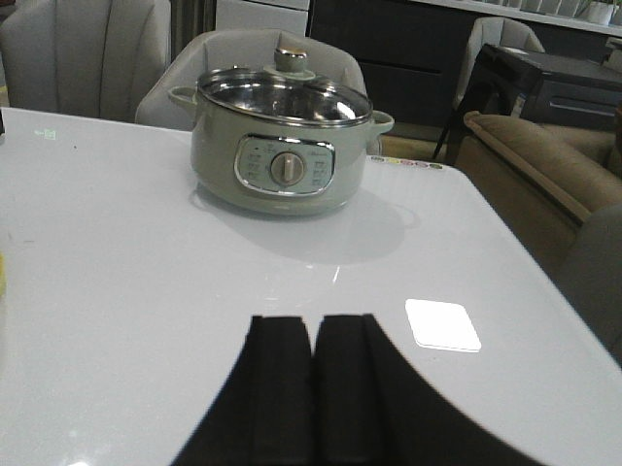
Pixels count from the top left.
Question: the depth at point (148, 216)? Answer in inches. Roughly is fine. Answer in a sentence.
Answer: The camera sees point (148, 216) at a depth of 23 inches.

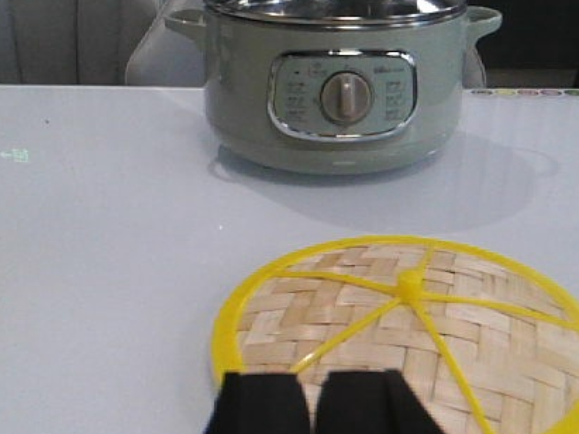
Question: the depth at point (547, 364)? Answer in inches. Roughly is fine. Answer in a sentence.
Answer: The camera sees point (547, 364) at a depth of 14 inches.

